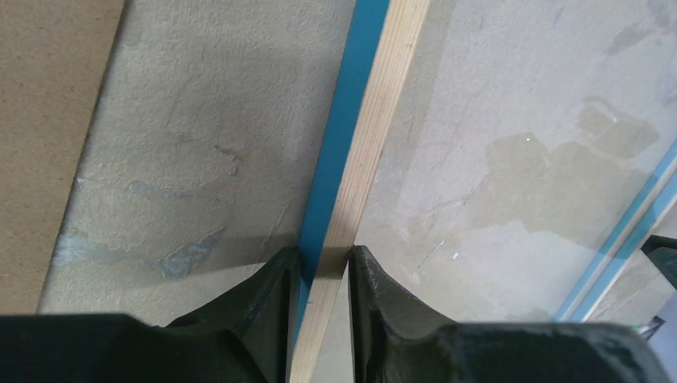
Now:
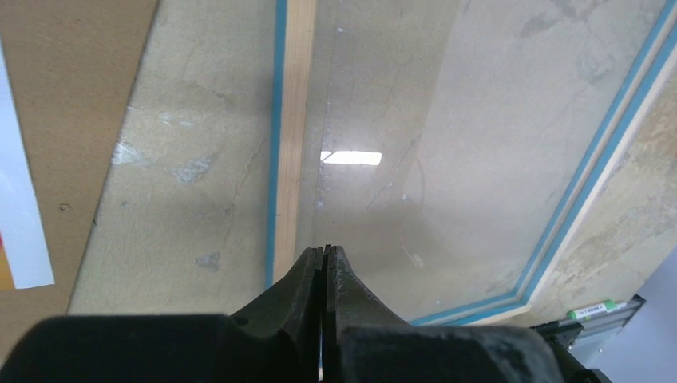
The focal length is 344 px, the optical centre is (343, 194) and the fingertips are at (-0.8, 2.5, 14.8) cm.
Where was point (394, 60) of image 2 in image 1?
[465, 88]
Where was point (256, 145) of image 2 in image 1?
[278, 215]
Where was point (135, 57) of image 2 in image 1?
[86, 104]
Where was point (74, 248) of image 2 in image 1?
out of view
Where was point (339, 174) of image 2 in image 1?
[388, 236]
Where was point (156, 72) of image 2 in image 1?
[124, 122]
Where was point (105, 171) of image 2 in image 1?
[41, 281]
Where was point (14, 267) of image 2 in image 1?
out of view
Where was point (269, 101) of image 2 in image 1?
[304, 154]
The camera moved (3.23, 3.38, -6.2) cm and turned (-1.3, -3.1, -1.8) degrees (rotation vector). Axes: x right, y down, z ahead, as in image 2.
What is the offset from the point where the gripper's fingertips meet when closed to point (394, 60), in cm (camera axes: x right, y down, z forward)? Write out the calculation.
In image 1: (465, 88)
Lens distortion: small
Corrected for the turn = (465, 88) rotated by (1.3, 3.1, 1.8) degrees = (491, 81)
Disparity in x = 491 - 394 = 97 px
Pixels from centre = 491 - 343 = 148 px
Depth = (focal length * move right - pixels from centre * move ahead) / disparity = (344 * 3.23 - 148 * (-6.2)) / 97 = (1111.12 - (-917.6)) / 97 = 2028.72 / 97 = 20.9 cm
Right of the camera = (x - centre x) * depth / focal length = (394 - 343) * 20.9 / 344 = 3.1 cm
Down from the camera = (y - centre y) * depth / focal length = (60 - 194) * 20.9 / 344 = -8.1 cm
From the fingertips = (right, down, depth) - fingertips = (3.1, -8.1, 20.9) - (-0.8, 2.5, 14.8) = (3.9, -10.6, 6.1) cm
Would the fingertips close on that exact spot? no
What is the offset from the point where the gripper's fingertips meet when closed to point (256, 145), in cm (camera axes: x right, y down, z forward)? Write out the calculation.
In image 1: (278, 215)
Lens distortion: small
Corrected for the turn = (278, 215) rotated by (1.3, 3.1, 1.8) degrees = (297, 205)
Disparity in y = 205 - 145 = 60 px
Pixels from centre = 205 - 194 = 11 px
Depth = (focal length * move down - pixels from centre * move ahead) / disparity = (344 * 3.38 - 11 * (-6.2)) / 60 = (1162.72 - (-68.2)) / 60 = 1230.92 / 60 = 20.5 cm
Right of the camera = (x - centre x) * depth / focal length = (256 - 343) * 20.5 / 344 = -5.2 cm
Down from the camera = (y - centre y) * depth / focal length = (145 - 194) * 20.5 / 344 = -2.9 cm
From the fingertips = (right, down, depth) - fingertips = (-5.2, -2.9, 20.5) - (-0.8, 2.5, 14.8) = (-4.4, -5.4, 5.7) cm
Would the fingertips close on that exact spot? no
